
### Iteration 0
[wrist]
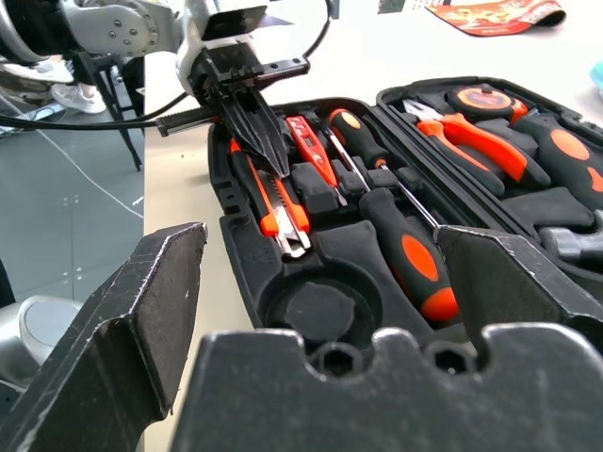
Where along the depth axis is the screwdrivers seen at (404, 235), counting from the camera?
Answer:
8 inches.
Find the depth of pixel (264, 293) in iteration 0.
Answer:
7 inches.
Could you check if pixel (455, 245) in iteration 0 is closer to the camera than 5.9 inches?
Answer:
Yep.

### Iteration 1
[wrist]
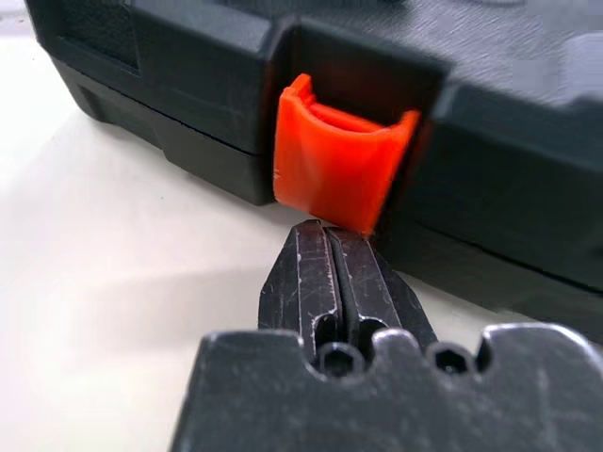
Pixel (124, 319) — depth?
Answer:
4 inches.
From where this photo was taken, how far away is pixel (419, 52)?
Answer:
3 inches.
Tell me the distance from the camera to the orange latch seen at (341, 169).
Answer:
3 inches.
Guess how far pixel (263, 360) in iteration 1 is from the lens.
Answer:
2 inches.
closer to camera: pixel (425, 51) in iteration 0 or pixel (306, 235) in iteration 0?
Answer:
Pixel (306, 235) in iteration 0.
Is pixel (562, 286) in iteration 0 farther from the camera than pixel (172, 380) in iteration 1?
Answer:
Nope.
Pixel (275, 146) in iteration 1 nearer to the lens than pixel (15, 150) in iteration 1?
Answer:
Yep.
